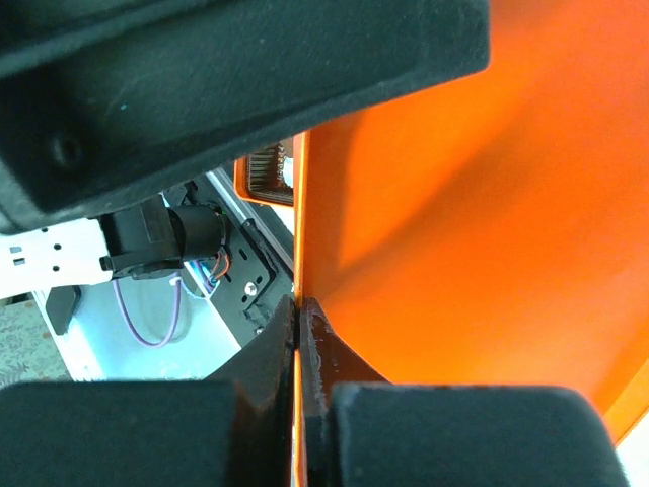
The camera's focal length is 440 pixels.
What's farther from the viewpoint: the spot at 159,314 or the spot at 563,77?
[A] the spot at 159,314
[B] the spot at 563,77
[A]
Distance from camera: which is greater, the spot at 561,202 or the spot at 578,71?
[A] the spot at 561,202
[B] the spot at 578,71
[A]
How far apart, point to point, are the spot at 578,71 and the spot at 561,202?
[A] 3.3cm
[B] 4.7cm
[B]
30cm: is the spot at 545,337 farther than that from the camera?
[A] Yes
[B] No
[B]
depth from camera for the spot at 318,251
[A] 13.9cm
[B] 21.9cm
[A]
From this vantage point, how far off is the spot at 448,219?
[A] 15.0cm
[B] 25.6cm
[A]
